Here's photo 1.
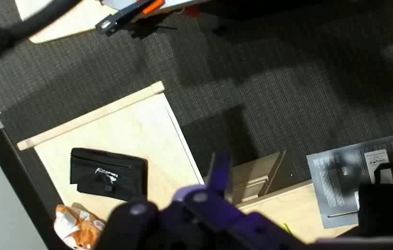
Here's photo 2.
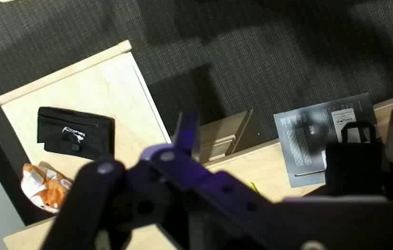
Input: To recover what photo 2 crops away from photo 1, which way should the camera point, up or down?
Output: up
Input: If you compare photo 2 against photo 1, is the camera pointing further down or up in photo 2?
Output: down
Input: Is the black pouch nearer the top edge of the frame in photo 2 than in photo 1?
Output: yes
